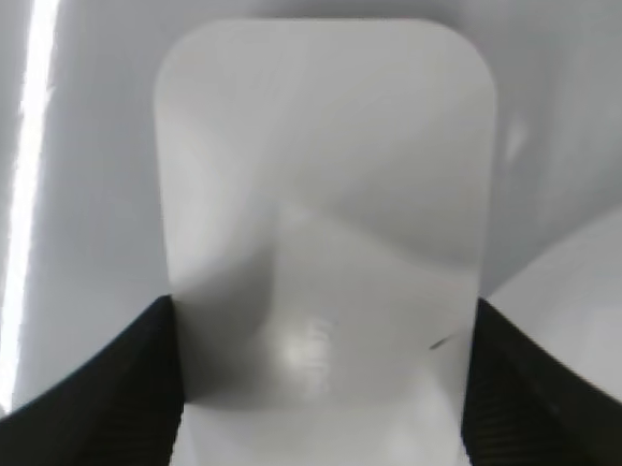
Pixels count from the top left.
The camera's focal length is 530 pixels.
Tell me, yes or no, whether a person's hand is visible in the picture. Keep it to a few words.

No, no hand is visible.

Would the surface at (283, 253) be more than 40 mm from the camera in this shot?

Yep

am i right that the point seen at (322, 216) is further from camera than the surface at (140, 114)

Nope

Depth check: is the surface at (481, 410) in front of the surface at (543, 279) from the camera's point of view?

Yep

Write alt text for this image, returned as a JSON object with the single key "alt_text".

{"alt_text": "Blurry close-up of a pale, rounded rectangular object above a grey surface, with dark gripper fingers at the bottom corners."}

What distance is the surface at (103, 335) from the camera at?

Approx. 159 mm

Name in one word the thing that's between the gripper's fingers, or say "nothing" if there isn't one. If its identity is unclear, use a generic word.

object

